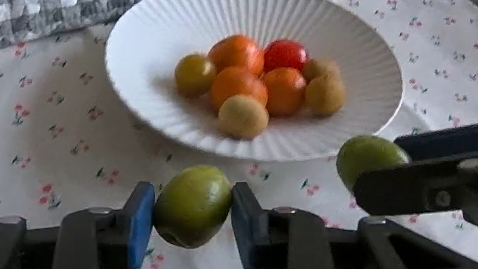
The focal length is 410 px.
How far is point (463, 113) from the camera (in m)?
0.298
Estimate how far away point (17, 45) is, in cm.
33.9
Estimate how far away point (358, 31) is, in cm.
32.1
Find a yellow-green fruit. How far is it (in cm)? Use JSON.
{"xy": [192, 213], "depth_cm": 13.7}
